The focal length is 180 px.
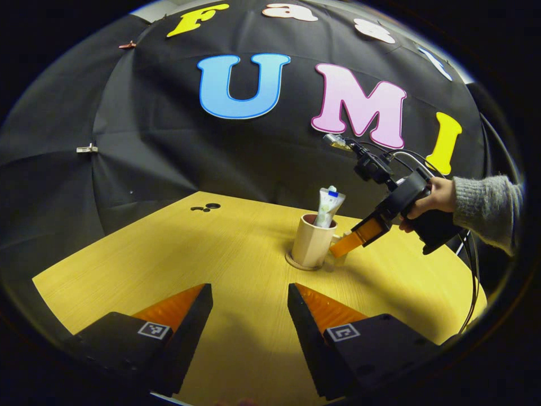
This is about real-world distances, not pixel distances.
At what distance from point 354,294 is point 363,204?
1.502 feet

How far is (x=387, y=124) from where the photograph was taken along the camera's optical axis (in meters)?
0.478

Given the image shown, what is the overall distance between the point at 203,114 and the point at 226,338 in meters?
0.695

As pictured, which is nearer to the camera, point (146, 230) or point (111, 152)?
point (146, 230)

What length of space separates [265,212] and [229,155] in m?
0.271

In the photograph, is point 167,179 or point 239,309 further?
point 167,179

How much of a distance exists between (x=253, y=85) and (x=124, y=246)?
64.5 cm

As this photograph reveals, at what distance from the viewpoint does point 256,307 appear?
0.758ft

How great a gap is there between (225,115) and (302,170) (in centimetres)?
34.0

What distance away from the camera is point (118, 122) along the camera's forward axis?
17.99 inches

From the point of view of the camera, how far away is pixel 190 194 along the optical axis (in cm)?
73.1

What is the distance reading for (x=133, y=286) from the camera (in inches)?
8.18

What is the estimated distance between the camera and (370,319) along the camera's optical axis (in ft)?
0.242

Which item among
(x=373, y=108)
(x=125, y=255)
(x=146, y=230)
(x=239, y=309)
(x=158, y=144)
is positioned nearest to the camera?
(x=239, y=309)

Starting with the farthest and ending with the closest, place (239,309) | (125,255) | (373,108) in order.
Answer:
(373,108), (125,255), (239,309)

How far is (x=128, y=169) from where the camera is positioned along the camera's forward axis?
55.4 cm

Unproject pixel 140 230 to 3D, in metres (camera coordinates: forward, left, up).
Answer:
(0.380, 0.339, -0.080)

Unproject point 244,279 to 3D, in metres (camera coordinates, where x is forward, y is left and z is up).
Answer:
(0.292, 0.044, -0.154)

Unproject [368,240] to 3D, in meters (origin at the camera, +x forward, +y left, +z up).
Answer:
(0.275, -0.173, -0.072)

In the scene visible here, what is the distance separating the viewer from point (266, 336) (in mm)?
179

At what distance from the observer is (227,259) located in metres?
0.343

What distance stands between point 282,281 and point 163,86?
2.725 feet

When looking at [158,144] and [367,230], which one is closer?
[367,230]
